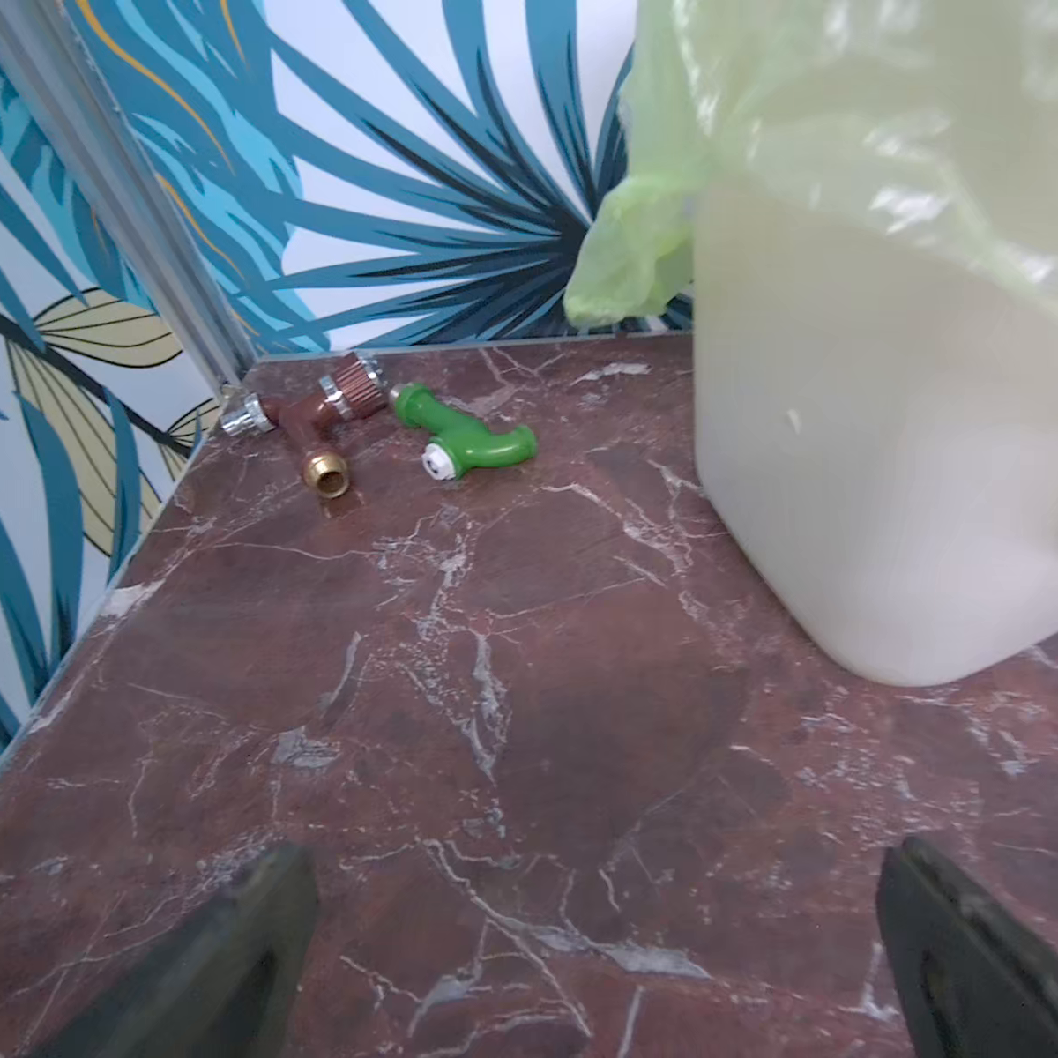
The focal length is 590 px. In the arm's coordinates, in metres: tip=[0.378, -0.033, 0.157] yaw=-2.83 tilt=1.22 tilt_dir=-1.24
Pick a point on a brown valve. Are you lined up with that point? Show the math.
Brown valve: at (313, 426)
Spot straight below the gripper: (614, 997)
Offset right in the image ≈ -0.187 m
Offset up in the image ≈ 0.277 m
Image right, in the arm's axes = (cos(yaw), sin(yaw)) = (cos(-2.83), sin(-2.83)) = (-0.952, -0.307)
Image up, in the arm's axes = (-sin(yaw), cos(yaw)) = (0.307, -0.952)
Move = offset right · image right + offset up · image up = -0.187 · (-0.952, -0.307) + 0.277 · (0.307, -0.952) = (0.263, -0.206) m
New position = tip + move = (0.378, -0.033) + (0.263, -0.206) = (0.641, -0.239) m
Distance to move = √(0.263² + (-0.206)²) = 0.334 m
Lined up (within 0.02 m)? 0.334 ≥ 0.02, so no
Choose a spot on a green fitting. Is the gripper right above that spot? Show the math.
Green fitting: at (470, 443)
Spot straight below the gripper: (614, 997)
Offset right in the image ≈ -0.080 m
Offset up in the image ≈ 0.250 m
Image right, in the arm's axes = (cos(yaw), sin(yaw)) = (cos(-2.83), sin(-2.83)) = (-0.952, -0.307)
Image up, in the arm's axes = (-sin(yaw), cos(yaw)) = (0.307, -0.952)
Move = offset right · image right + offset up · image up = -0.080 · (-0.952, -0.307) + 0.250 · (0.307, -0.952) = (0.153, -0.213) m
New position = tip + move = (0.378, -0.033) + (0.153, -0.213) = (0.531, -0.246) m
Distance to move = √(0.153² + (-0.213)²) = 0.262 m
Lined up (within 0.02 m)? 0.262 ≥ 0.02, so no
